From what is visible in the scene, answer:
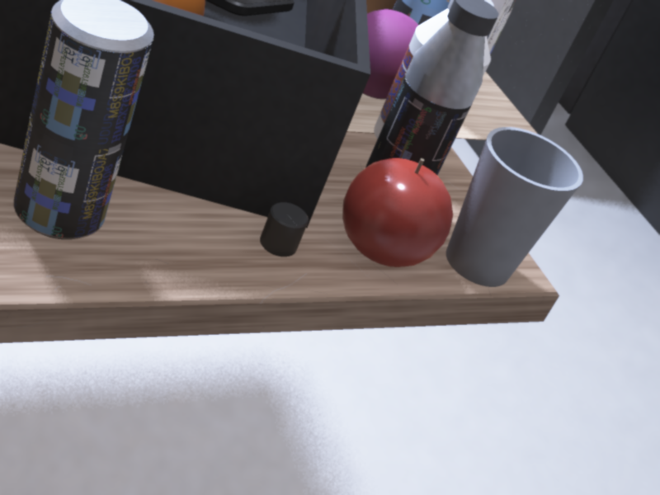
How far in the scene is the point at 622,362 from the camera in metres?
2.092

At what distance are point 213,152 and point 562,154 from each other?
22.9 cm

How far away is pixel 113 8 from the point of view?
0.568m

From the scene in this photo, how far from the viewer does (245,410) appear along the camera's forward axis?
1.664 meters

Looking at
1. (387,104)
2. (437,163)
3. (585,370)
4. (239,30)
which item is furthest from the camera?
(585,370)

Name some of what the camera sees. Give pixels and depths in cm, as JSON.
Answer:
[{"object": "can", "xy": [81, 115], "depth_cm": 56.4}, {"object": "cup", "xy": [510, 204], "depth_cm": 67.8}]

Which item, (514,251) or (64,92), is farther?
(514,251)

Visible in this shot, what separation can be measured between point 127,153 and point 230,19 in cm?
26.0

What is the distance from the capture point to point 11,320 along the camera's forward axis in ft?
1.879

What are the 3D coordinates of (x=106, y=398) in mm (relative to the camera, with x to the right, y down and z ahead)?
(-330, 223, 1588)

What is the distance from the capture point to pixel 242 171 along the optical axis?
0.680 m

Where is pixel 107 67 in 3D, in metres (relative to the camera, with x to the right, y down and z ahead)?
(-0.113, -0.092, 0.548)

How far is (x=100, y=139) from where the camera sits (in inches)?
22.73

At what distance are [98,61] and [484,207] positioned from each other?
0.883ft

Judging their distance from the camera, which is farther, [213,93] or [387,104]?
[387,104]

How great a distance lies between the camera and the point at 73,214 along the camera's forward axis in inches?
23.82

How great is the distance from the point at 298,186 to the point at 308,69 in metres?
0.083

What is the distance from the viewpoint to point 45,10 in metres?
0.614
